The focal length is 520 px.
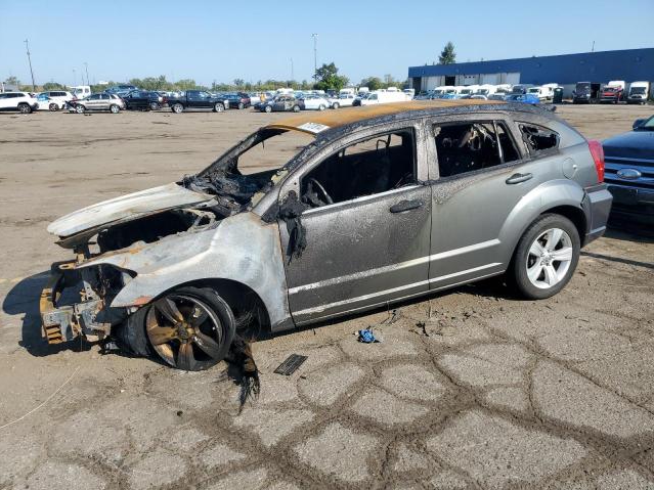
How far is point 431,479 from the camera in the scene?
269 cm

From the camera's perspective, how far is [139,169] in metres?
13.0

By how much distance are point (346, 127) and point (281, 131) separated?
818mm

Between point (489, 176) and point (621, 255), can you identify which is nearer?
point (489, 176)

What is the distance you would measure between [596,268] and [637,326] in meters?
1.44

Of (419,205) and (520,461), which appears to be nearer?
(520,461)

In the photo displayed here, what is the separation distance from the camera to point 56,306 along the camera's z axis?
404cm

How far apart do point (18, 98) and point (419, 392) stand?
141 feet

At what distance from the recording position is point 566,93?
203 feet

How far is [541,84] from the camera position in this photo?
70363 millimetres

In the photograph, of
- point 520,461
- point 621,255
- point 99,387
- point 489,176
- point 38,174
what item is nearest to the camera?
point 520,461

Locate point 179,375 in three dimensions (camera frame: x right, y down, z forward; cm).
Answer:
(-105, 93, 373)

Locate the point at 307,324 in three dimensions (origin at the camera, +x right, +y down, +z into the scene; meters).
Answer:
(-0.15, 0.62, 4.05)

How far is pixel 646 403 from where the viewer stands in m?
3.26

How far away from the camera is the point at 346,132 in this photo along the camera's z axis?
401 cm

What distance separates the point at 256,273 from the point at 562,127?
316 cm

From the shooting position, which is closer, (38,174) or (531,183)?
(531,183)

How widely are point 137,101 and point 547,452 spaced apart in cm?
4508

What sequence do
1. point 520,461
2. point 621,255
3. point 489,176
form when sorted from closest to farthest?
point 520,461 → point 489,176 → point 621,255

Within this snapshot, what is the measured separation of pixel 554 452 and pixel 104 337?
9.82 feet

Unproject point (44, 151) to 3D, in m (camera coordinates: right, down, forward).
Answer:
(-9.04, -2.98, 16.78)

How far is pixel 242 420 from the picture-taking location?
126 inches

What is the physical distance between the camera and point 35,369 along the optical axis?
387cm
